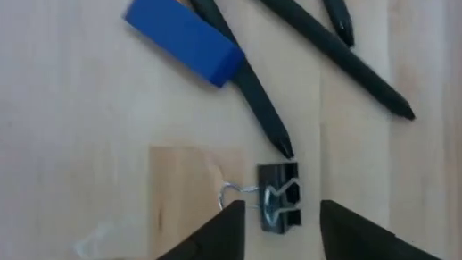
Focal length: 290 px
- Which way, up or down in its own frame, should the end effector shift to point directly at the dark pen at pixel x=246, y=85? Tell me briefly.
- Move the gripper up.
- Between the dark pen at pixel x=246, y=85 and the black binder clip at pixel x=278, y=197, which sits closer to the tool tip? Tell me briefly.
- The black binder clip is the nearer one.
